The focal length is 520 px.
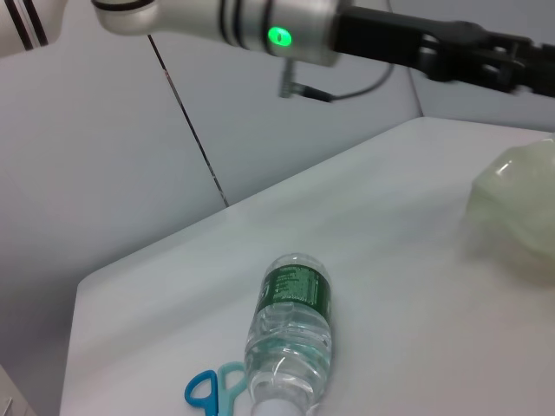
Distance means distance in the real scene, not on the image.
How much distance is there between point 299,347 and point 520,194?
24.2 cm

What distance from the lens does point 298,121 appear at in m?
0.841

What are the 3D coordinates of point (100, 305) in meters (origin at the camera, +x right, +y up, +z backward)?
(-0.226, -0.119, -0.653)

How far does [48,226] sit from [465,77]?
61.4 cm

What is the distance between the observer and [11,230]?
0.741m

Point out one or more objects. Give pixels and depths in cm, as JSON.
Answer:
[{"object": "plate", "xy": [519, 202], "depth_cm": 44.8}, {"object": "bottle", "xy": [292, 333], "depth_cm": 35.3}]

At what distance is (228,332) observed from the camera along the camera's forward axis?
1.592 feet

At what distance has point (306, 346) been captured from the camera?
348mm

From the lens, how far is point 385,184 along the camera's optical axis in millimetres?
666

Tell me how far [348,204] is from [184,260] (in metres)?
0.224

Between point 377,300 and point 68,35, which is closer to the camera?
point 377,300

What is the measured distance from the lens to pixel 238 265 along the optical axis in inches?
23.92

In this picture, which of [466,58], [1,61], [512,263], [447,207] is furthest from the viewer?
[1,61]

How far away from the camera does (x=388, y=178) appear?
2.236 ft

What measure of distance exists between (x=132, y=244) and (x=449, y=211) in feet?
1.596

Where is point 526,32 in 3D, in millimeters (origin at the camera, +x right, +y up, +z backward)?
(272, 198, -591)

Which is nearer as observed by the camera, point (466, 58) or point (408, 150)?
point (466, 58)

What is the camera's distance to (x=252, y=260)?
23.85 inches
